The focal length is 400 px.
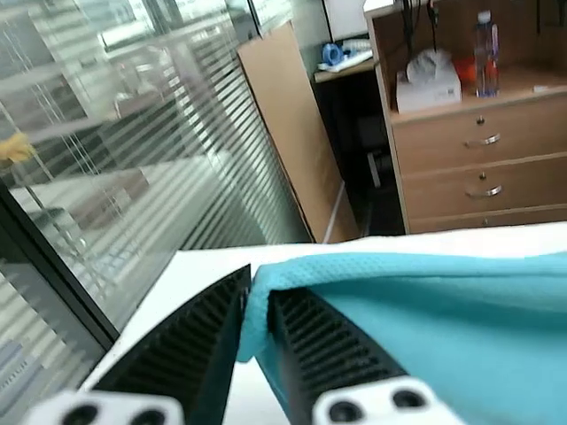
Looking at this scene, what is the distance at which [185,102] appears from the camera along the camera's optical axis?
0.98m

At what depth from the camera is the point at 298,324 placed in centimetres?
10.4

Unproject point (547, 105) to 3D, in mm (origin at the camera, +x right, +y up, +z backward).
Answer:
(756, 306, -1148)

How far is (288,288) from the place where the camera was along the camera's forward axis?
0.402 ft

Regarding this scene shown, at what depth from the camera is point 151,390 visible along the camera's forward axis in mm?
81

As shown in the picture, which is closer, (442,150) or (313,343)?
(313,343)

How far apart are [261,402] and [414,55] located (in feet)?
4.54

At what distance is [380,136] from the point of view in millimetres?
2220

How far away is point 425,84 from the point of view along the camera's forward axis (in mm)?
1368

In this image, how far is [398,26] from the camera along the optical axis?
4.731 ft

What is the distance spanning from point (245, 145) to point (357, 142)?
1.20 metres

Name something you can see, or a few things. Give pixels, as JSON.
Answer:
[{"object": "teal shirt", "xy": [426, 302]}]

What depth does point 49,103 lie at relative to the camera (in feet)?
2.16

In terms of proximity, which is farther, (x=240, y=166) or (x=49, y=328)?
(x=240, y=166)

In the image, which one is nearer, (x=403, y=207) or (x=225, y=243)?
(x=225, y=243)

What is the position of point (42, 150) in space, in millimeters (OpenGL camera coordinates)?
(-379, 99, -633)

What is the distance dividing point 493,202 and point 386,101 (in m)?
0.50

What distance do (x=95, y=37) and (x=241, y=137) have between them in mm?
507
